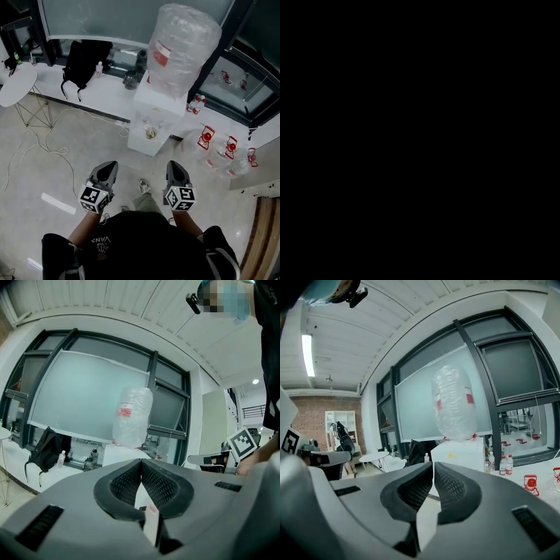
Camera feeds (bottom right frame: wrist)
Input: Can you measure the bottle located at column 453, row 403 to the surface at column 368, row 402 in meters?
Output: 2.84
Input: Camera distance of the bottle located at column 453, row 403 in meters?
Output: 0.44
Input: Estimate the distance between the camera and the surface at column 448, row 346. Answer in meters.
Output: 1.12
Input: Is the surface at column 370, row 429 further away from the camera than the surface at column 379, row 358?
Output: yes
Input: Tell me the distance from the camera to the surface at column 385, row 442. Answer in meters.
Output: 2.61
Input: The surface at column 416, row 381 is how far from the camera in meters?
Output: 1.55
